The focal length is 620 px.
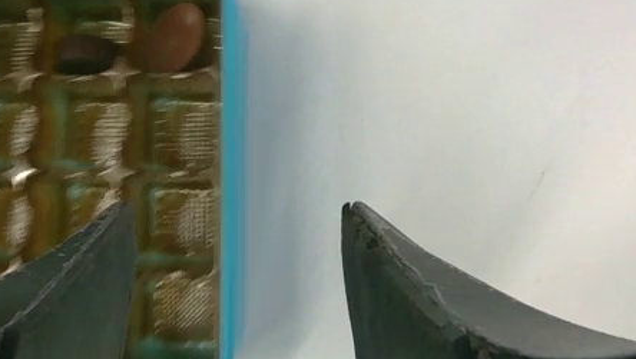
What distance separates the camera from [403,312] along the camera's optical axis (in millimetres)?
95

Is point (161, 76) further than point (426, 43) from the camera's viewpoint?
No

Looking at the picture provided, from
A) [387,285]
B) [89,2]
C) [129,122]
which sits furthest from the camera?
[129,122]

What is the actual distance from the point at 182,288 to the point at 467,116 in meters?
0.159

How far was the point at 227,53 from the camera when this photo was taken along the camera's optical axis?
249mm

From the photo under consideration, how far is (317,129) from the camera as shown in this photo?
0.305 m

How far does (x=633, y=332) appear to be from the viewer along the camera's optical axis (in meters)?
0.305

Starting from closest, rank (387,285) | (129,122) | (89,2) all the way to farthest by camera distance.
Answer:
1. (387,285)
2. (89,2)
3. (129,122)

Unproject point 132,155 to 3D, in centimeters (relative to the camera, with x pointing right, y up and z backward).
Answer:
(-9.0, 1.2, -29.1)

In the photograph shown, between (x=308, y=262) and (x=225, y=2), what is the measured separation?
5.06 inches

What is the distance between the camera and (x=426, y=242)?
30.4 cm

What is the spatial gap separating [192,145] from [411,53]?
0.382 feet

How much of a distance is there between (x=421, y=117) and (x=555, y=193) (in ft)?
0.233

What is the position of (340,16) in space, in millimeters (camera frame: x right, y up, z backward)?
(10, 82, -309)

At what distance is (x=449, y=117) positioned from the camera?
308mm

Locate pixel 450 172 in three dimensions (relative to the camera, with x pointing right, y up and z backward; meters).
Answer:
(0.062, 0.004, -0.306)

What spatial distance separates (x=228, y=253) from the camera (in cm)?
24.6

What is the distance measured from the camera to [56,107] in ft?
0.935

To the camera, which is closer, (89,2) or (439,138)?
(89,2)

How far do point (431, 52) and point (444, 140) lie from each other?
0.044 meters

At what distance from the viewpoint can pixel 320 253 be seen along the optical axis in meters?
0.302

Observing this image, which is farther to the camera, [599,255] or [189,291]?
[599,255]
